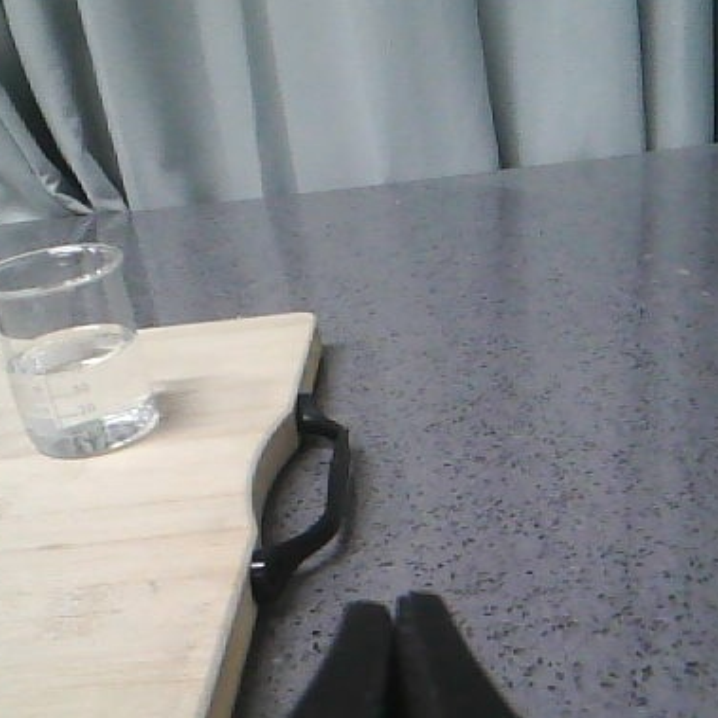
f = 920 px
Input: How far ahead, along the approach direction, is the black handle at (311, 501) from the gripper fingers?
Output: Only counting the approach direction, the black handle at (311, 501) is forward of the fingertip plane by 183 millimeters.
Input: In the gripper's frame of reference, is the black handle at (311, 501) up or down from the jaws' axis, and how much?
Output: In the gripper's frame, the vertical correction needed to align with the black handle at (311, 501) is 66 millimeters down.
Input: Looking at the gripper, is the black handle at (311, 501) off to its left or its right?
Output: To grasp the black handle at (311, 501), the jaws have to slide left.
